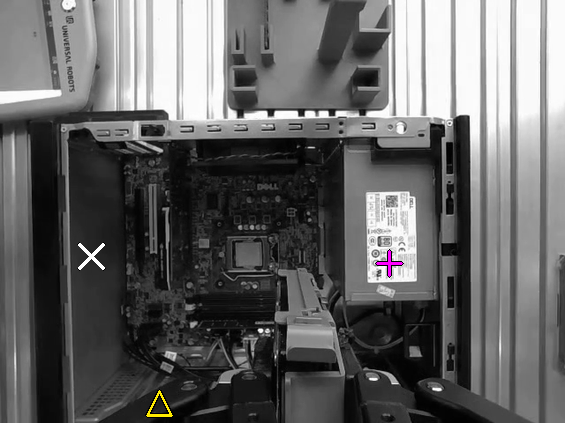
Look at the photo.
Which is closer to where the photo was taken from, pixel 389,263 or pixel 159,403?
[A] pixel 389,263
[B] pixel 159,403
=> B
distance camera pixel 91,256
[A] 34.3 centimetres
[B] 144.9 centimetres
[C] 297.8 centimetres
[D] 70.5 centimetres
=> A
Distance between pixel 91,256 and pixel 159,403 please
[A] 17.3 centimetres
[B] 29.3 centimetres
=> B
